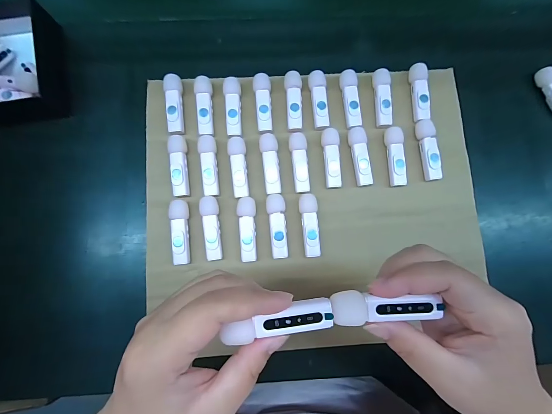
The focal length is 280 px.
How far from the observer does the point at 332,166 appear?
11.73 inches

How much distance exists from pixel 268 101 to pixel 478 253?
0.27m

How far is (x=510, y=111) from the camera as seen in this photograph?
335 mm

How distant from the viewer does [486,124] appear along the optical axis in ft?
1.09

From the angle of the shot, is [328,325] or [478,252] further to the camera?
[478,252]

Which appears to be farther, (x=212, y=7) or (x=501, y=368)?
(x=212, y=7)

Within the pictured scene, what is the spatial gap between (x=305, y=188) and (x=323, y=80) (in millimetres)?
122

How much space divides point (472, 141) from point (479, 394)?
0.27 meters

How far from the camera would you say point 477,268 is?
0.971 ft

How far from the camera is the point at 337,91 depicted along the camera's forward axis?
31.7 cm

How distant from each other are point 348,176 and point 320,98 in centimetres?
8.9

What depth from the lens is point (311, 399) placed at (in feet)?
1.01

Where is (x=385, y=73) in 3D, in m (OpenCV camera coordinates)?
(0.120, -0.147, 0.313)

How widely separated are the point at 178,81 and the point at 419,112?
0.26m

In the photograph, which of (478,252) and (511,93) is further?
(511,93)

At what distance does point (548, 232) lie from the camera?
316mm

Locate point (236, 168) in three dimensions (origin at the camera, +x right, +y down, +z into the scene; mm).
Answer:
(-41, -40, 296)

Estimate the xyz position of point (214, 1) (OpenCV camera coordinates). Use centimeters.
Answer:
(-23.4, -78.4, 108.7)

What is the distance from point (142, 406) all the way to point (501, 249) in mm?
369

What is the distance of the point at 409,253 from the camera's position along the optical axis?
18.7cm

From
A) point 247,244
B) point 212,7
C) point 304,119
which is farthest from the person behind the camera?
point 212,7

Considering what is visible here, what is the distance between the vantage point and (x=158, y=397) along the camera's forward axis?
135mm

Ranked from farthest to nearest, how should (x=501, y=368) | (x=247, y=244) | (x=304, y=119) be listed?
(x=304, y=119)
(x=247, y=244)
(x=501, y=368)
